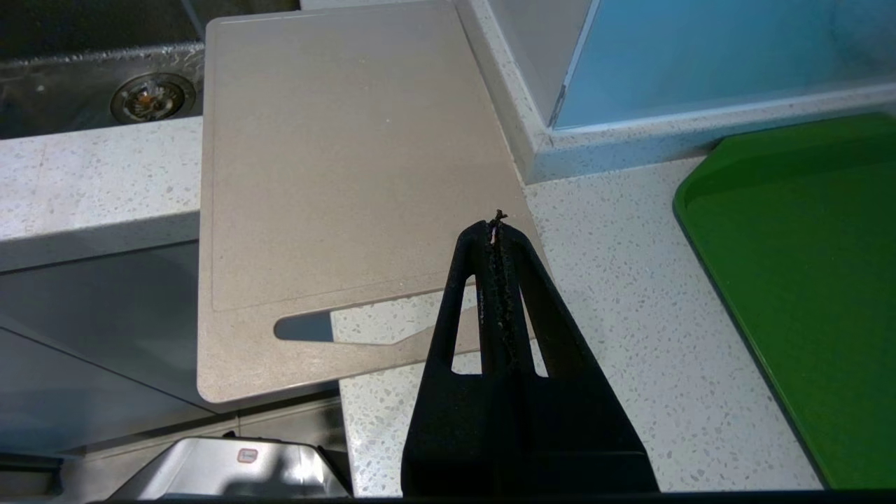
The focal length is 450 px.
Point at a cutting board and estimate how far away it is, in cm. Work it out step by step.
Position in the image: (350, 176)
Edge pixels: (201, 212), (522, 182)
Span in the image = √((522 - 201)² + (212 - 182)²) = 322 px
True span ≈ 24.7 cm
Distance = focal length × true span / span in the image = 450 × 24.7 / 322 = 34.5 cm
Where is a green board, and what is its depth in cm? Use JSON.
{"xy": [806, 280], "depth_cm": 34.5}
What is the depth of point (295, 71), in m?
0.401
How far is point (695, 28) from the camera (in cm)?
28.7
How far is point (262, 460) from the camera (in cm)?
76.2
